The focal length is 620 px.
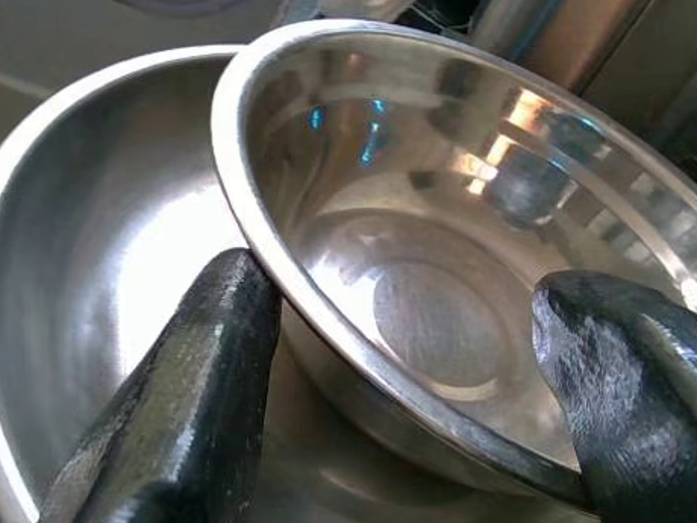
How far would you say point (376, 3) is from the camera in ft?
0.92

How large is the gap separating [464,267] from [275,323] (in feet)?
0.30

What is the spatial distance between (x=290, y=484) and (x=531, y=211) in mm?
105

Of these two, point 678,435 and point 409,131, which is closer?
point 678,435

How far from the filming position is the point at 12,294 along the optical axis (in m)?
0.10

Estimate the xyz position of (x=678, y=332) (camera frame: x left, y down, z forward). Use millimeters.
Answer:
(-39, 8, 73)

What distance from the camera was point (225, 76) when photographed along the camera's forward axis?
0.12 metres

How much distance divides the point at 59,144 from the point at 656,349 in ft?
0.36

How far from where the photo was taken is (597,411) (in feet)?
0.27

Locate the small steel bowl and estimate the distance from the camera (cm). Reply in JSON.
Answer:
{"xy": [470, 282], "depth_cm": 16.8}

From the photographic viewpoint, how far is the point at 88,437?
61 millimetres

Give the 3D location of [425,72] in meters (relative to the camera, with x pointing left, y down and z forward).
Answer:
(-0.021, -0.052, 0.165)

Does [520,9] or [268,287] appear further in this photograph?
[520,9]

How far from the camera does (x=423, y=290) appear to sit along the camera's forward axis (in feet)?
0.53

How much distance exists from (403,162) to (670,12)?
16.1 cm

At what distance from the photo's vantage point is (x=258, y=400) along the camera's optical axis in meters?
0.08

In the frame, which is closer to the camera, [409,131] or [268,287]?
[268,287]

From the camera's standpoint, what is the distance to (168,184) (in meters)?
0.15

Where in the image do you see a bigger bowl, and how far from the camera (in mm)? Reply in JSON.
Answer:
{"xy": [62, 282], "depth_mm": 113}
